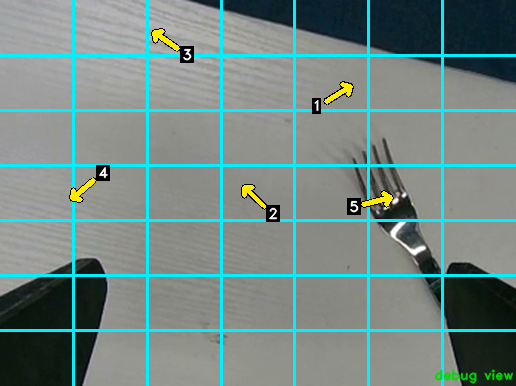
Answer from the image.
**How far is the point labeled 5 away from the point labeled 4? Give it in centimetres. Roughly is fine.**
About 17 cm apart.

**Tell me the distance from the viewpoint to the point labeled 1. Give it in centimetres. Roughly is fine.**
That's 32 cm.

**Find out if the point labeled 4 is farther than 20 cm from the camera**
yes

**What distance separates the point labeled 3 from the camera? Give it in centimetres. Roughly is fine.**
Roughly 30 cm.

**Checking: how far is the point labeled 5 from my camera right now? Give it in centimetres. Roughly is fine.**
The depth is 33 cm.

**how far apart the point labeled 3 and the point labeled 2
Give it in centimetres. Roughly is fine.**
I'd say 9 cm.

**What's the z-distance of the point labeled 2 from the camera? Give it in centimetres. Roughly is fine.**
32 cm, roughly.

